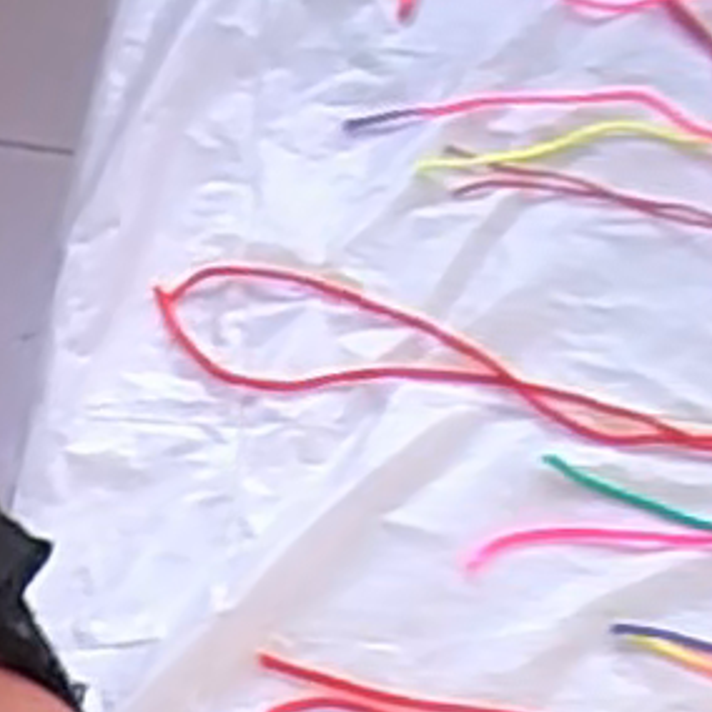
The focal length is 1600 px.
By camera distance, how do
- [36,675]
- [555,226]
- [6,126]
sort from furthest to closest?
[6,126], [555,226], [36,675]

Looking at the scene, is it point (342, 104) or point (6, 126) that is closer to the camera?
point (342, 104)

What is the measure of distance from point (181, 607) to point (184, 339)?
0.303 feet

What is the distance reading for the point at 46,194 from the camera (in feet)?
3.606

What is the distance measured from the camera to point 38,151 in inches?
43.15

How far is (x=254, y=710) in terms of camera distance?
362 mm

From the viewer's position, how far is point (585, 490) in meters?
0.412

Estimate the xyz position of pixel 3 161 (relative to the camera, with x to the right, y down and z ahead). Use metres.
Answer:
(-0.237, -0.129, 1.098)

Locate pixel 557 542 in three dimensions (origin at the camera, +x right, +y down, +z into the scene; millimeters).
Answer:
(51, 47, 401)

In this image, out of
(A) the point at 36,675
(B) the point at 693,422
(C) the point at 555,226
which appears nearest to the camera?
(A) the point at 36,675

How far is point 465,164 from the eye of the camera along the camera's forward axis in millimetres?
491

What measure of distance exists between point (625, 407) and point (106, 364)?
13.9 cm

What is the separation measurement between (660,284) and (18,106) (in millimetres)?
755

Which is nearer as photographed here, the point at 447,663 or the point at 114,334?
the point at 447,663

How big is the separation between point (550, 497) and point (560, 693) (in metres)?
0.058

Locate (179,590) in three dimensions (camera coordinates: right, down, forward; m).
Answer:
(-0.042, 0.056, 0.380)

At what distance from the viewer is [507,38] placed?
52.9cm

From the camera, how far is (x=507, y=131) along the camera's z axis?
503 millimetres

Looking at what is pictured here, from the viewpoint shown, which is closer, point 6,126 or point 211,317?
point 211,317

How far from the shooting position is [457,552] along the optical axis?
0.395 meters

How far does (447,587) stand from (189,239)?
13.7cm

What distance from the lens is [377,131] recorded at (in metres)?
0.500

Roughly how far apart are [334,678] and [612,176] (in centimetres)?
19.6
